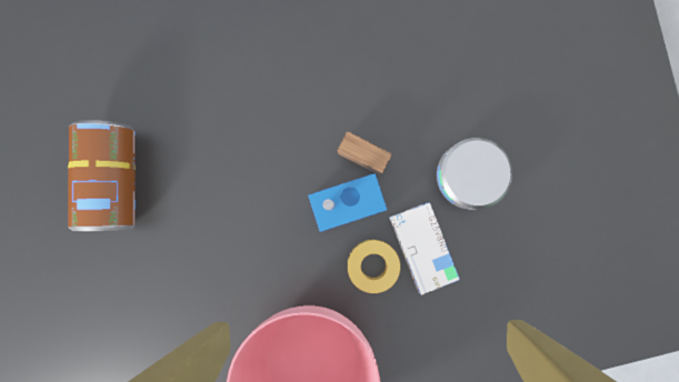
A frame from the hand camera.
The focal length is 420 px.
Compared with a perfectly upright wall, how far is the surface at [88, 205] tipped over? 85°
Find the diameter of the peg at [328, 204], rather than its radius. 0.011 m
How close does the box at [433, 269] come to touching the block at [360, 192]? 0.011 m
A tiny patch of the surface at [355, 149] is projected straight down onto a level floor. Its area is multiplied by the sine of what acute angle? 89°
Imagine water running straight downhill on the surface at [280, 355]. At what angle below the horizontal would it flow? 0°
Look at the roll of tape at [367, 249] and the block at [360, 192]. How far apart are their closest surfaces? 0.029 m
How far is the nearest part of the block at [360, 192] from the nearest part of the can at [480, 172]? 0.073 m
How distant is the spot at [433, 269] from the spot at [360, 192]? 0.128 m
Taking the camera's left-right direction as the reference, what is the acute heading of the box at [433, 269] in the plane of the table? 69°
